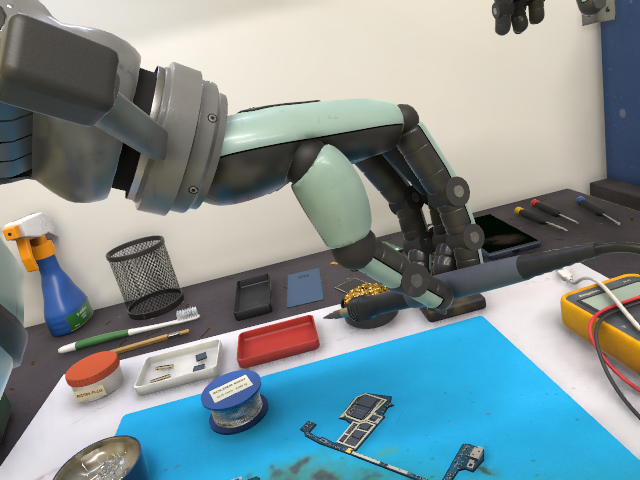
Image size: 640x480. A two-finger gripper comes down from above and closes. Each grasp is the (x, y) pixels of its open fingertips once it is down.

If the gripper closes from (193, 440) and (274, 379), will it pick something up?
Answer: Yes

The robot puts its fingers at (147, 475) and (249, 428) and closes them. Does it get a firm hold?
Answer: No

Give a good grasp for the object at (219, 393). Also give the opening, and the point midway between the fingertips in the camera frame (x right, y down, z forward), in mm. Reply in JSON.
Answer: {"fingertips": [[195, 425], [277, 392]], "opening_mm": 74, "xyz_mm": [-71, 144, 421]}

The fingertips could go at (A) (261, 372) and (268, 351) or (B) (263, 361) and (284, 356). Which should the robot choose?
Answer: A

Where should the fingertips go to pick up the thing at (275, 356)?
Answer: [[247, 380], [267, 347]]

